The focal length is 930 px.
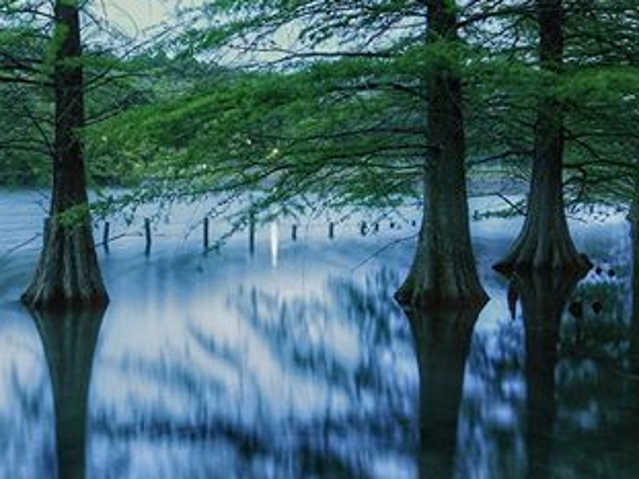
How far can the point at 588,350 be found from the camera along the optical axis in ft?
48.8

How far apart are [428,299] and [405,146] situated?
10.2ft

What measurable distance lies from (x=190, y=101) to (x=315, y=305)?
7.26m

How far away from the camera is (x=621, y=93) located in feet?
52.3

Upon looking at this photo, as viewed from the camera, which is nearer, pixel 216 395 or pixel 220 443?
pixel 220 443

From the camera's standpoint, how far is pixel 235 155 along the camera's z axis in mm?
16805

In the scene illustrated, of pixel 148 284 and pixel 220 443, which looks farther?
pixel 148 284

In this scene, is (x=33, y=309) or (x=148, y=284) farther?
(x=148, y=284)

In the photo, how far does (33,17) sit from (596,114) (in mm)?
11799

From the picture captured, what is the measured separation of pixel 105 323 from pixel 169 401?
20.0 feet

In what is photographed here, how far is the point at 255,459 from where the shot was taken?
8.87m

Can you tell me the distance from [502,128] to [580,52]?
2.92 metres

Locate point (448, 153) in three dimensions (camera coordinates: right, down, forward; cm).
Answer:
(245, -164, 1833)

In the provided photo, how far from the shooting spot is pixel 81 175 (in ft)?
58.6

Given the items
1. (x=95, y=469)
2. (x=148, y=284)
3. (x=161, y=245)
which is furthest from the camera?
(x=161, y=245)

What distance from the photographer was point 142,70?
16386 mm

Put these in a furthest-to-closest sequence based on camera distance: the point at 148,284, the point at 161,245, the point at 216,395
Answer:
the point at 161,245 > the point at 148,284 > the point at 216,395

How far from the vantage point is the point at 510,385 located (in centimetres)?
1235

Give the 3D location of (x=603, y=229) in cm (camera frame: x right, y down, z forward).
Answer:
(1392, -44, 4776)

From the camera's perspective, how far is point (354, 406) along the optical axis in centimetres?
1115

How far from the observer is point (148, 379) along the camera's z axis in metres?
12.7

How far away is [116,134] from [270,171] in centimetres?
310

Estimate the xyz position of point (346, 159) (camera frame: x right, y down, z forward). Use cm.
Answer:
(49, -153, 1813)
